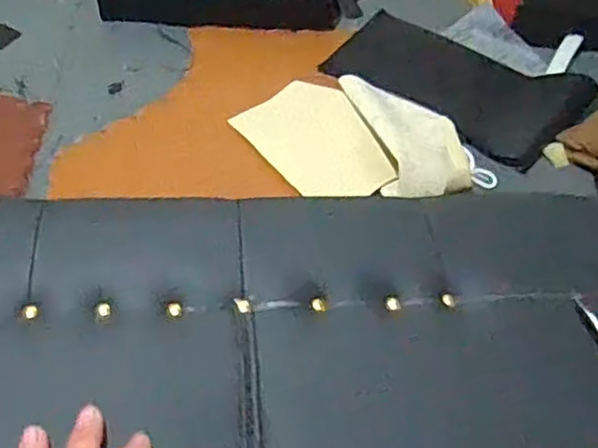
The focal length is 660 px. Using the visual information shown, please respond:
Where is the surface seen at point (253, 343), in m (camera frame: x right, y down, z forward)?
(-0.030, 0.078, 0.438)

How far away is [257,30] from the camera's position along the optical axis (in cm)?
127.5

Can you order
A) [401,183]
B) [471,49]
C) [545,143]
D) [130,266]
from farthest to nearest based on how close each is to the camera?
[471,49], [545,143], [401,183], [130,266]

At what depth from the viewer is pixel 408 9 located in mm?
1365

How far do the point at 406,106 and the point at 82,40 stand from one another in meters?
0.622

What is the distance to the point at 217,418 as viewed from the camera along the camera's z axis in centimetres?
40.8

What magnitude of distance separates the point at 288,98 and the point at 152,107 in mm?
241

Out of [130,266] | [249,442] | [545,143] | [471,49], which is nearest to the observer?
[249,442]

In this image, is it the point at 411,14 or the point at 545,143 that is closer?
the point at 545,143

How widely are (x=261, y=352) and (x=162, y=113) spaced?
2.547ft

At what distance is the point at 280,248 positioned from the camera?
0.478m

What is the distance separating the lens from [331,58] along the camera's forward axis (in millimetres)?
1235

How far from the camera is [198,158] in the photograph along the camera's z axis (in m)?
1.073

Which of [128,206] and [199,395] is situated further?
[128,206]

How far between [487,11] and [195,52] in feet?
1.915

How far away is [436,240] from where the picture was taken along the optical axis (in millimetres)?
503

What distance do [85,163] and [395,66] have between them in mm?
581

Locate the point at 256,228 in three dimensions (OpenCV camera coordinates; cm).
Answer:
(-3.1, 0.3, 48.5)

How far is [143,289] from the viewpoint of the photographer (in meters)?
0.458

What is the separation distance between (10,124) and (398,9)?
803mm

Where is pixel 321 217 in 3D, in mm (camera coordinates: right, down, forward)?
(16, -5, 489)

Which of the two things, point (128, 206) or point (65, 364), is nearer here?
point (65, 364)

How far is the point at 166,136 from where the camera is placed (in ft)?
3.606
